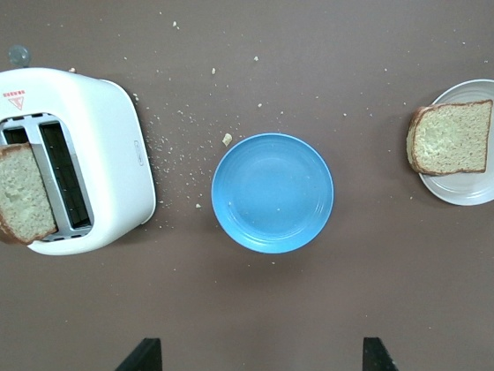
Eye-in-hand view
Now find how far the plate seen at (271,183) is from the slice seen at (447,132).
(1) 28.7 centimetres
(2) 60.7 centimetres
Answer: 1
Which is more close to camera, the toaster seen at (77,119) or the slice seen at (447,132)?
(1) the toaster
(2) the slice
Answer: 1
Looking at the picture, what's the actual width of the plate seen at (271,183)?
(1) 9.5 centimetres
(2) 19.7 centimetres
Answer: 2
